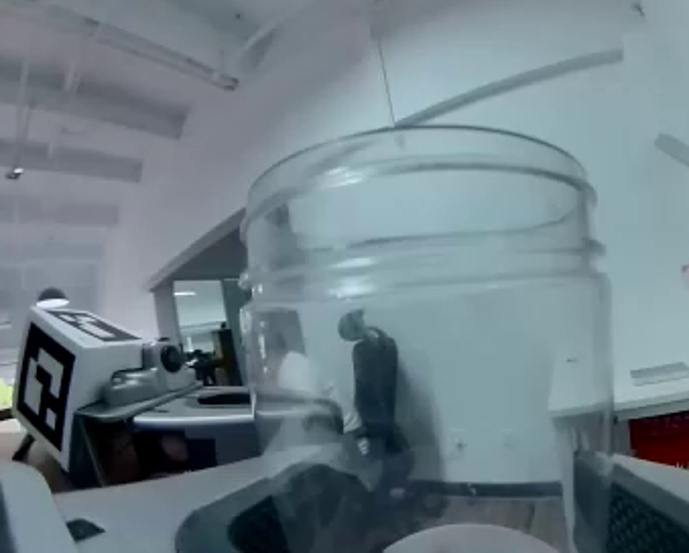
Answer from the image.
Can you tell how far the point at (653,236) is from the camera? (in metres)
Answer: 0.831 metres.
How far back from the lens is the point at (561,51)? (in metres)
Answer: 1.024 metres.
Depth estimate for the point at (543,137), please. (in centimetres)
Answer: 114.4 centimetres.
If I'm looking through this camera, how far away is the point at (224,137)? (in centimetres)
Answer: 282.7 centimetres.
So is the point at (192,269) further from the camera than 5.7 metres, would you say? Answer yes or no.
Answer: No.
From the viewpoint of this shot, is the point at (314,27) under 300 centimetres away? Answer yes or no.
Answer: Yes.
